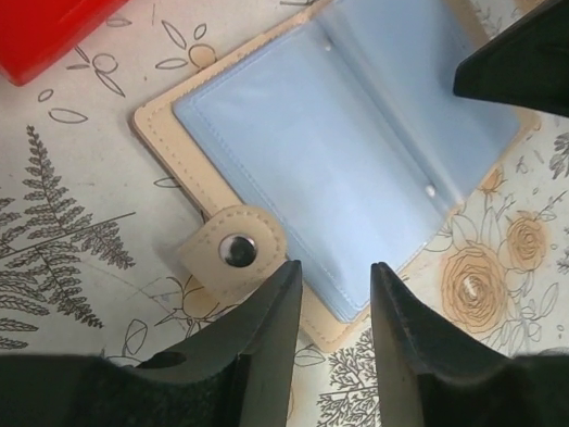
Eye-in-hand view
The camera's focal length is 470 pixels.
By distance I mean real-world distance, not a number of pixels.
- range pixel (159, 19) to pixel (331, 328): 12 cm
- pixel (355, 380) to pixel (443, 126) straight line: 11 cm
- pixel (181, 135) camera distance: 16 cm
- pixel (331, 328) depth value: 17 cm
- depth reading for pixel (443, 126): 20 cm
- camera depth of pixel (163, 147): 16 cm
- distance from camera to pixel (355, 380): 17 cm
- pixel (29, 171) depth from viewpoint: 14 cm
